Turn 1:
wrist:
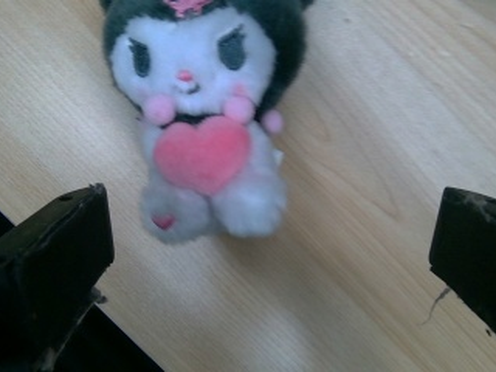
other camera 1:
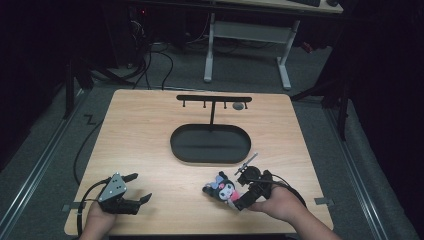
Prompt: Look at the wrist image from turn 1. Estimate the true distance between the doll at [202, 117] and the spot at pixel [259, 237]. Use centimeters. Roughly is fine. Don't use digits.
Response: Seven centimetres

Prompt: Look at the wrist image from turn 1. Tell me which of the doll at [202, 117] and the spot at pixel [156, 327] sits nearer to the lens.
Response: The doll at [202, 117]

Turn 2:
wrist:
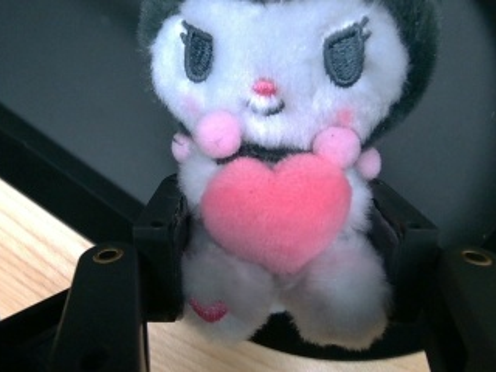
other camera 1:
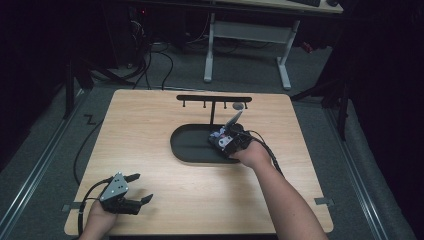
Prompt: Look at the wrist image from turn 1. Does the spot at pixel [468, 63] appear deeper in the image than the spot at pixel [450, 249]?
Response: Yep

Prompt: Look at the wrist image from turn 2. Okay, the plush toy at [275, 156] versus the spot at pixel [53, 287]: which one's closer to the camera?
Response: The plush toy at [275, 156]

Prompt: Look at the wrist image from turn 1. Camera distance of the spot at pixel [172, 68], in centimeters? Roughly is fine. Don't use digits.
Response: Eleven centimetres

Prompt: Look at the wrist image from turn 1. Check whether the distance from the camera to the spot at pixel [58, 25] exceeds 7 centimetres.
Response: Yep

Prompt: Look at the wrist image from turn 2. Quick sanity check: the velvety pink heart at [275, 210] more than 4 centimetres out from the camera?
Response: Yep

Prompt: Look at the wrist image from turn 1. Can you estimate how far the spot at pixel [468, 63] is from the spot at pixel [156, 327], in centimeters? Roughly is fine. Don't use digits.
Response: Nineteen centimetres

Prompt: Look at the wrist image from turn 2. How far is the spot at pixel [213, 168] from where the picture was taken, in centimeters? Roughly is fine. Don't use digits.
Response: Seven centimetres

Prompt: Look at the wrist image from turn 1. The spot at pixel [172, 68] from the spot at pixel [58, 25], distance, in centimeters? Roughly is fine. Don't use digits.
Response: Eight centimetres

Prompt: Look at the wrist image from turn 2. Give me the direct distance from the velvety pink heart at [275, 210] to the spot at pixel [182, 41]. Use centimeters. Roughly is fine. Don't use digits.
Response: Four centimetres

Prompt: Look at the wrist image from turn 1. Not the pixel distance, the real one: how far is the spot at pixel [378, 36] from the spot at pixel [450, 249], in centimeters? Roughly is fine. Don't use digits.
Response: Eleven centimetres

